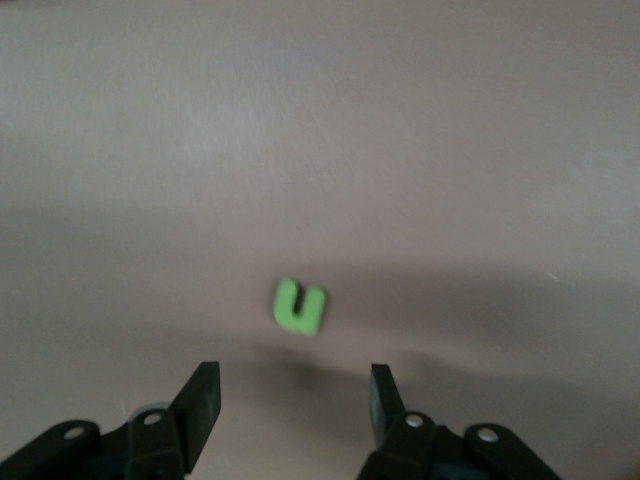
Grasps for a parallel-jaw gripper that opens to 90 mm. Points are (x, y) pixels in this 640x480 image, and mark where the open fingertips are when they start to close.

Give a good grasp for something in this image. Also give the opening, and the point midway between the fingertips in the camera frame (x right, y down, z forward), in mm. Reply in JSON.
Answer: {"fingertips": [[258, 290], [343, 315]], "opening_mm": 46, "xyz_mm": [-11, 32, 201]}

